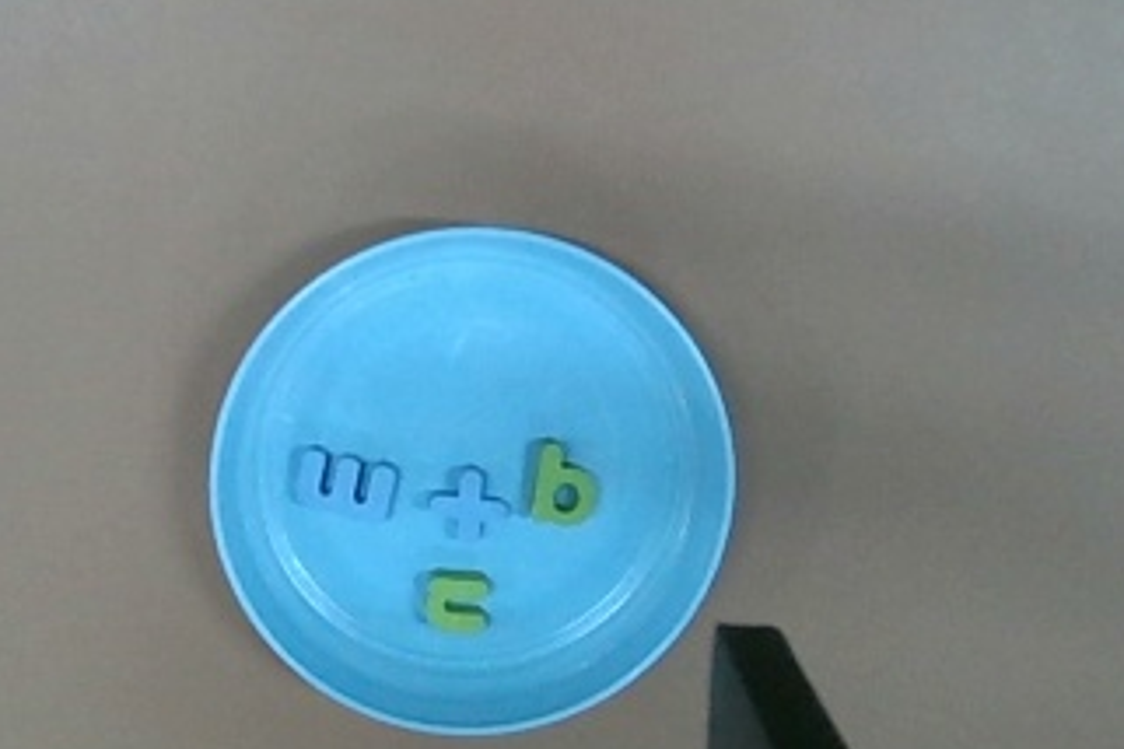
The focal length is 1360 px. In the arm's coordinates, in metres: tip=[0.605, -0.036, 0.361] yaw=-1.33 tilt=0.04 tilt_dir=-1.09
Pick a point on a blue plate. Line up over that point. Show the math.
Blue plate: at (474, 453)
Spot straight below the gripper: (330, 284)
Error right in the image: about 0.055 m
Error up in the image: about -0.071 m
Image right, in the arm's axes = (cos(yaw), sin(yaw)) = (cos(-1.33), sin(-1.33)) = (0.238, -0.971)
Image up, in the arm's axes = (-sin(yaw), cos(yaw)) = (0.971, 0.238)
Move = error right * image right + error up * image up = 0.055 * (0.238, -0.971) + (-0.071) * (0.971, 0.238) = (-0.056, -0.070) m
Target = tip + move = (0.605, -0.036) + (-0.056, -0.070) = (0.549, -0.106) m
Length of the move = sqrt((-0.056)^2 + (-0.070)^2) = 0.090 m
Lined up already (within 0.02 m)? 0.090 >= 0.02, so no
